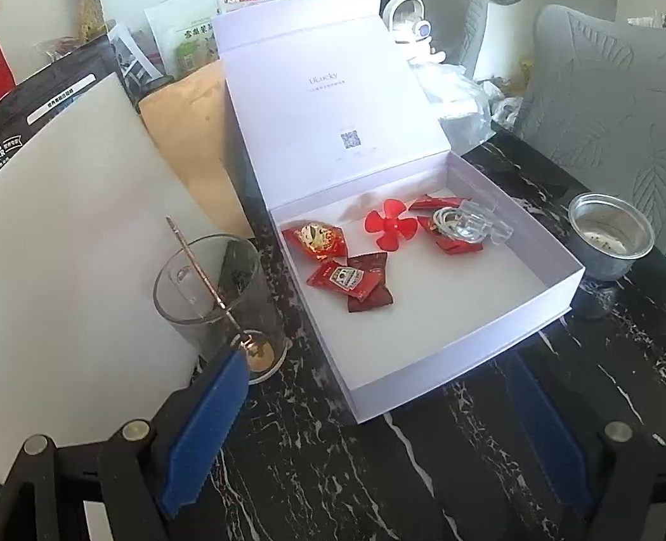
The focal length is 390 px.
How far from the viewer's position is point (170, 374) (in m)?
0.321

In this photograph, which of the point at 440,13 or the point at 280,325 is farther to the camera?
the point at 440,13

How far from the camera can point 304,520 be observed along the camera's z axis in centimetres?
24.6

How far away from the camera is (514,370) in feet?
0.337

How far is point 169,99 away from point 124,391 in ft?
0.899

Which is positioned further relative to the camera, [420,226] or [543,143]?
[543,143]

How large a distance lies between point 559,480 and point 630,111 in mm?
612

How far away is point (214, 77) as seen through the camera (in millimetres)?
395

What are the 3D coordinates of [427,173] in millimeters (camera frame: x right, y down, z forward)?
(111, -114, 439)

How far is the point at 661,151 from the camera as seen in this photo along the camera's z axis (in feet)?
1.295

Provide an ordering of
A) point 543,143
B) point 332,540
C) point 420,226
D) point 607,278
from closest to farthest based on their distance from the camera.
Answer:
point 332,540 < point 607,278 < point 420,226 < point 543,143

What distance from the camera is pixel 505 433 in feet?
0.862

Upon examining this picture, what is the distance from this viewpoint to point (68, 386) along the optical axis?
21.5 centimetres

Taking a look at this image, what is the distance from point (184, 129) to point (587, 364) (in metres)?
0.442

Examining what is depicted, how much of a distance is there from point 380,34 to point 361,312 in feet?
1.181

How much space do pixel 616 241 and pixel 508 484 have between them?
29.2 cm

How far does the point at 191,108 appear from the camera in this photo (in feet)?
1.242

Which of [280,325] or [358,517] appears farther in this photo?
[280,325]

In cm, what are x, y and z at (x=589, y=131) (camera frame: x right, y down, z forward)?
(41.0, -22.1, 49.9)

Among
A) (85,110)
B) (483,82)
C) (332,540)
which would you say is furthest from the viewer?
(483,82)

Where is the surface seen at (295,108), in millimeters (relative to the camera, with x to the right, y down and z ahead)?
(-46, -184, 416)

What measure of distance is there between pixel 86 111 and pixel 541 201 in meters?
0.500

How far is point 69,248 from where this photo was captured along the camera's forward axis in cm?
23.3
